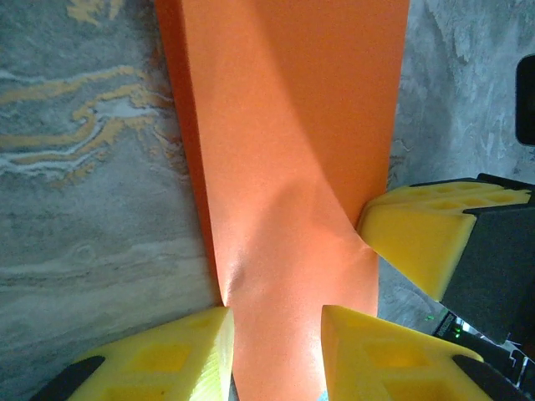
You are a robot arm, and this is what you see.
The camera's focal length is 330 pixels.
end effector tip to the folded orange sheet at pixel (292, 125) distance:
56 mm
